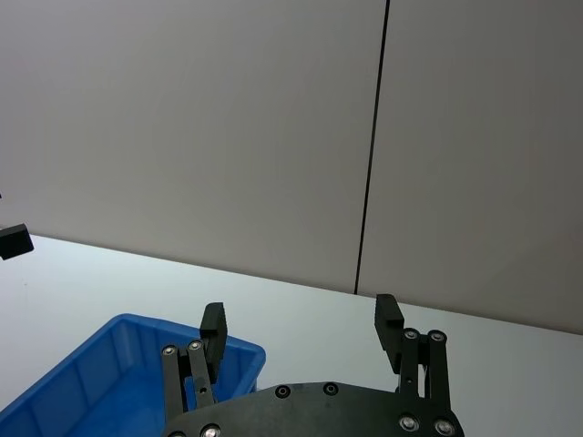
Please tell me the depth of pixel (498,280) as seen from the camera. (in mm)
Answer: 496 mm
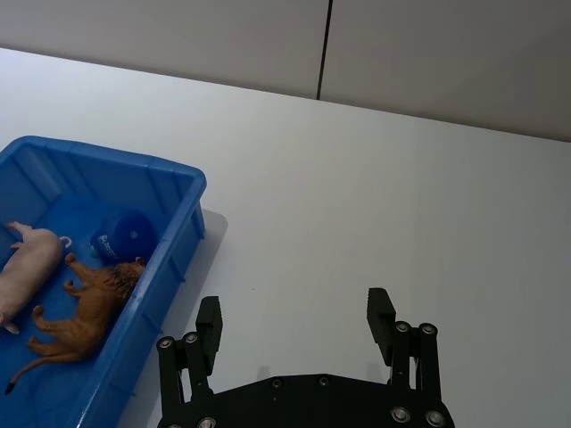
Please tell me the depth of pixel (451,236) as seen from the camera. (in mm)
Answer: 349 mm
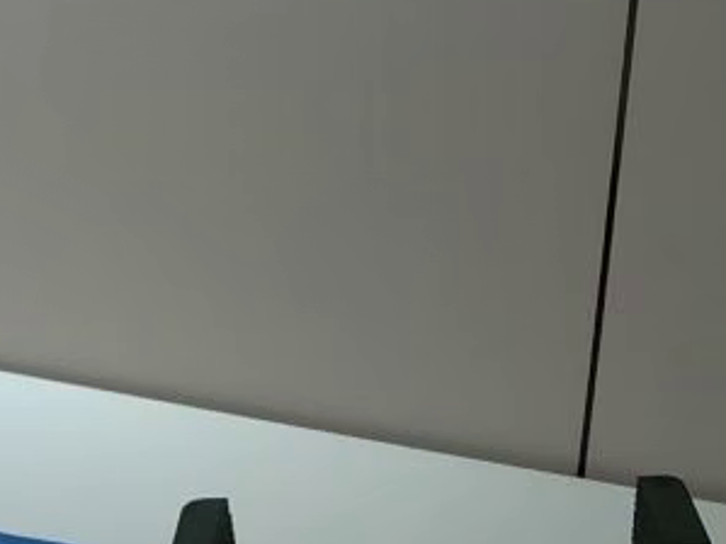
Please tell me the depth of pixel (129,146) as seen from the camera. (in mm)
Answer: 592 mm
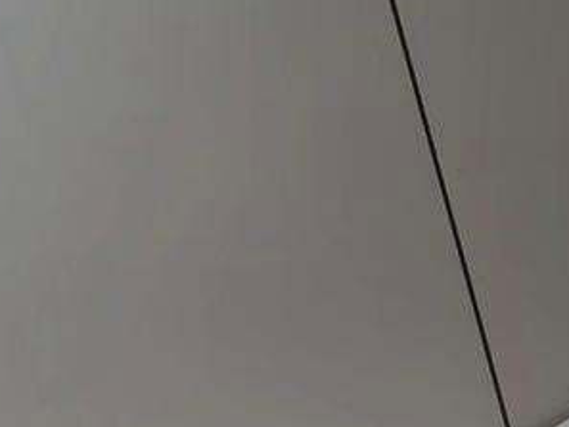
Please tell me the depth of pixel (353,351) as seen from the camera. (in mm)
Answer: 519 mm
